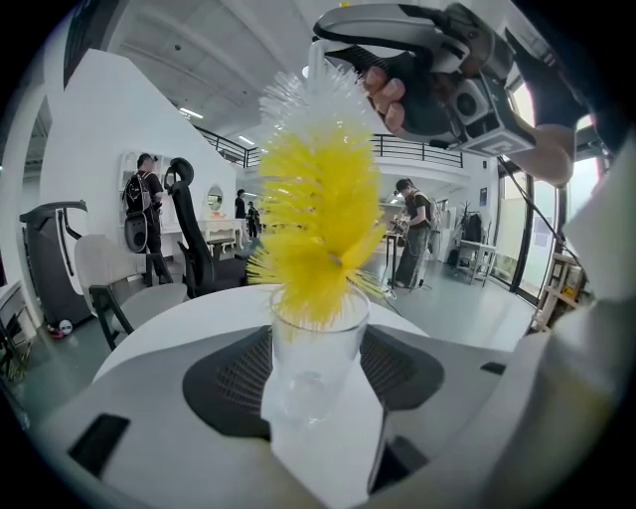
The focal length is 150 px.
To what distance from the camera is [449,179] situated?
3.141 m

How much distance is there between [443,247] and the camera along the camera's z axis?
349.4cm

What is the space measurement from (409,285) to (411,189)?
1284 millimetres

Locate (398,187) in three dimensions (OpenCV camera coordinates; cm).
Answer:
(107.0, -87.6, 174.3)

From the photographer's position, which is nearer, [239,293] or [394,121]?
[394,121]

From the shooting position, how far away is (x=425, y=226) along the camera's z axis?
1.608m

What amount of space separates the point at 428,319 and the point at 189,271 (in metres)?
1.996

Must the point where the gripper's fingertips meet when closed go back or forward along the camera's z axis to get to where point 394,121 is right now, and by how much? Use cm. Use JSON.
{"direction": "back", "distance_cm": 2.0}

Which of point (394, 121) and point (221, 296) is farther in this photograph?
point (221, 296)

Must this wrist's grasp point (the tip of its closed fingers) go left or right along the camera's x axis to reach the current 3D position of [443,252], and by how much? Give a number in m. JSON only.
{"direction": "right", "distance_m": 3.540}

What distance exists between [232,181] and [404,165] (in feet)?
14.884

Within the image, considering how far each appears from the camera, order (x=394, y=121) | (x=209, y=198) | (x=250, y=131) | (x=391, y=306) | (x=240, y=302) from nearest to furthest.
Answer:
(x=394, y=121) < (x=240, y=302) < (x=391, y=306) < (x=209, y=198) < (x=250, y=131)

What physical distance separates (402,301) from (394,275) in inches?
17.07

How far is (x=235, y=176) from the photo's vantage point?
3255 mm

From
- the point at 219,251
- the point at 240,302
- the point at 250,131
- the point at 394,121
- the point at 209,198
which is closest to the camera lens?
the point at 394,121

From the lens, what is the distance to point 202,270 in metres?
0.710

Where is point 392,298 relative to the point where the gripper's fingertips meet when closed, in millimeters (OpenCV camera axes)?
(866, 478, 1512)

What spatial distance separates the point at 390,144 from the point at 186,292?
17.418ft

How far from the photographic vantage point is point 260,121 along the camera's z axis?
15.446 feet

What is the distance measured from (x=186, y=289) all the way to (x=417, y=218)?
2295 mm

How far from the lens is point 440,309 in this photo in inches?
54.45

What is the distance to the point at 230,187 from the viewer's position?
10.411 feet

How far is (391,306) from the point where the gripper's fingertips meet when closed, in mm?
1620

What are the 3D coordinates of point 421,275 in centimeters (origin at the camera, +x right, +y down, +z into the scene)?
(143.5, 30.7, 181.8)

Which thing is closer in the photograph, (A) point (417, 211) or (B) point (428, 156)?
(A) point (417, 211)

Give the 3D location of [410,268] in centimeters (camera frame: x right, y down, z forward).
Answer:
(125.0, 20.5, 182.1)

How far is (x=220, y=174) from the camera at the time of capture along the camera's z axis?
2805 mm
